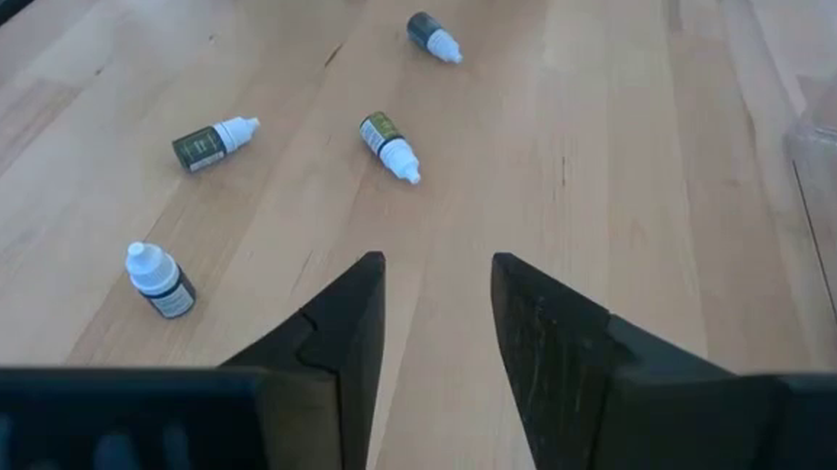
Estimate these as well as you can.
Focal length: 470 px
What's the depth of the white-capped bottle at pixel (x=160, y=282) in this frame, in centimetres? 19.0 cm
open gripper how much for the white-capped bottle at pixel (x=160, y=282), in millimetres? 18 mm
